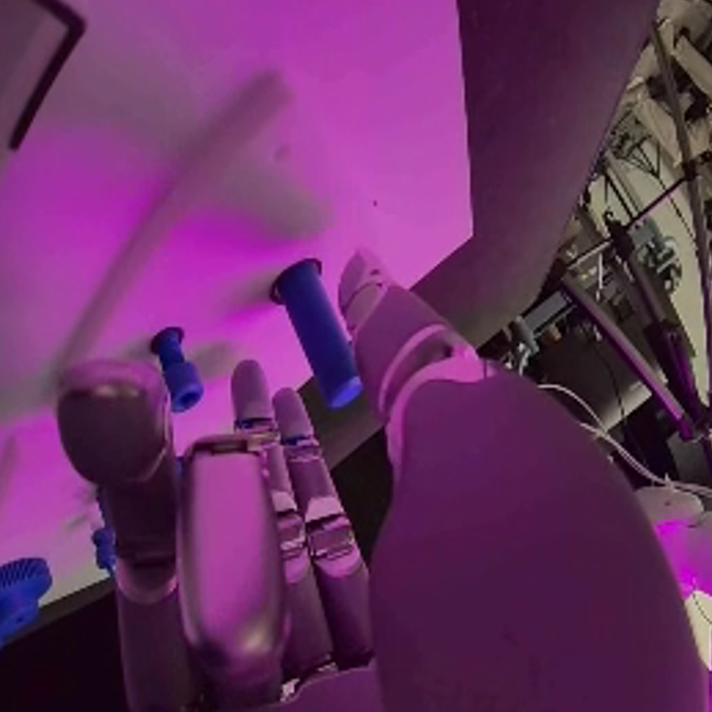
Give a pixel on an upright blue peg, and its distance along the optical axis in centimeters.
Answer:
[314,328], 12.9 centimeters

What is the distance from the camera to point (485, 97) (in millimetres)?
134

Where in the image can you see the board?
(114, 64)

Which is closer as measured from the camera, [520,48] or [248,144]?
[248,144]

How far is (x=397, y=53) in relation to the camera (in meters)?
0.095

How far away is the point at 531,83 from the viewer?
0.457 feet

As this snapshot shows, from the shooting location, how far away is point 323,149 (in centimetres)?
10.8

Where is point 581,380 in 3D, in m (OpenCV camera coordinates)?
(0.867, 0.049, 1.265)

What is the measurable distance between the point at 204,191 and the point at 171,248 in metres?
0.016

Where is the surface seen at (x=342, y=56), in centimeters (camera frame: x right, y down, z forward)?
(-0.5, -6.2, 8.7)

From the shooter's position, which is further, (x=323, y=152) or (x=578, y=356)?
(x=578, y=356)

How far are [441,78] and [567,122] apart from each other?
11.7cm

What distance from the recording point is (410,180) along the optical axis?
5.81 inches

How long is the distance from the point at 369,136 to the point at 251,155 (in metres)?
0.041

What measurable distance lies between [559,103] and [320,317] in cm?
15.1

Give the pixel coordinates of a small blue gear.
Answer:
(4,597)

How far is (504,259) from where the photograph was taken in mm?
317

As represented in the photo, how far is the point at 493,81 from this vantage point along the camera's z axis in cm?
12.8

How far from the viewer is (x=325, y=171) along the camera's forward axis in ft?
0.380

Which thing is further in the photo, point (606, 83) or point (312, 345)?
point (606, 83)
